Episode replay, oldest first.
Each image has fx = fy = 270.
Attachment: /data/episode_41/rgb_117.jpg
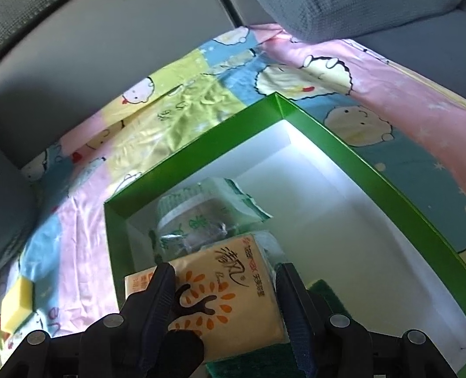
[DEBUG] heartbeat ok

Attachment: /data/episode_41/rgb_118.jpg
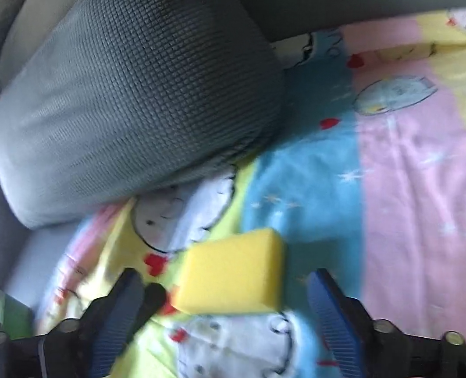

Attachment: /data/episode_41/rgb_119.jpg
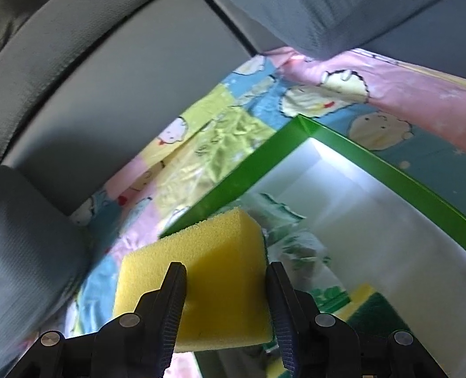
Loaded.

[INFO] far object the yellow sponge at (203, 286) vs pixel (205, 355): pixel (205, 355)
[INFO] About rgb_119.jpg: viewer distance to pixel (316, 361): 62 millimetres
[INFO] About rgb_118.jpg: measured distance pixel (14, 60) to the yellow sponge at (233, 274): 838 millimetres
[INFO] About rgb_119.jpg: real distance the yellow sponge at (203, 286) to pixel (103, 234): 548 millimetres
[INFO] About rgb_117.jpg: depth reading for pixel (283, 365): 122 millimetres
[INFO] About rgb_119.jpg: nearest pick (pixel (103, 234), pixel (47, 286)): pixel (47, 286)
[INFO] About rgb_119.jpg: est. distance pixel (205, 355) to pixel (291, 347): 140 millimetres
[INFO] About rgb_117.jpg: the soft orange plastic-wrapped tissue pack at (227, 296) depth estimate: 111 millimetres
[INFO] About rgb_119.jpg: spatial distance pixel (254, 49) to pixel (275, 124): 292 millimetres
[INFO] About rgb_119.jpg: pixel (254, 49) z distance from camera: 596 millimetres
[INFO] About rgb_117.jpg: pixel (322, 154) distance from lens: 229 millimetres
